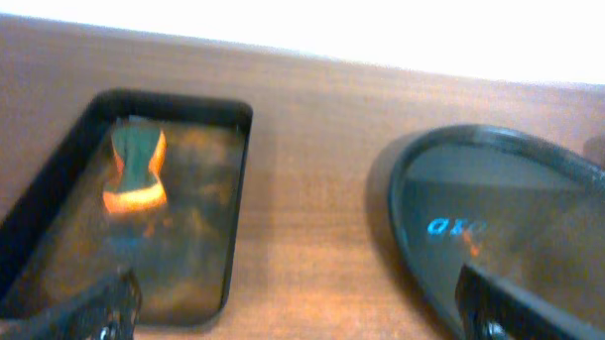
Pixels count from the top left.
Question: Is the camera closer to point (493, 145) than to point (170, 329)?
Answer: No

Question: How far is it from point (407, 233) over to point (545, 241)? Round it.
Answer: 17 centimeters

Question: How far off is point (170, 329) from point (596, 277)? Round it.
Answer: 43 centimeters

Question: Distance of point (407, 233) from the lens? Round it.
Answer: 35 centimeters

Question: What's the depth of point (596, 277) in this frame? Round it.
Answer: 34 centimeters

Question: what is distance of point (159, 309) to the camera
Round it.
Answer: 26 centimeters

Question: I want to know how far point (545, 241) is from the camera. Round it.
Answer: 37 centimeters

